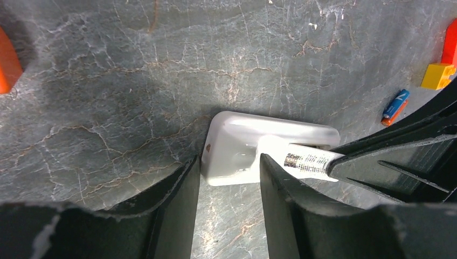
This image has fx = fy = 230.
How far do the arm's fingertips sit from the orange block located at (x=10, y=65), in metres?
Approximately 0.110 metres.

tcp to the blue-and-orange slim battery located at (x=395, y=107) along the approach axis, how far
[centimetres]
Approximately 12.0 centimetres.

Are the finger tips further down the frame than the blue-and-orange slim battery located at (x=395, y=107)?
Yes.

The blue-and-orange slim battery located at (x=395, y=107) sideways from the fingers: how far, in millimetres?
Right 204 millimetres.

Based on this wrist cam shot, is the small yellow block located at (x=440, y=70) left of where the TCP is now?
No.

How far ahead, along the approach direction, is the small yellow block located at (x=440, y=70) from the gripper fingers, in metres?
Approximately 0.172 metres.

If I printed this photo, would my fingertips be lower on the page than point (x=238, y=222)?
No.

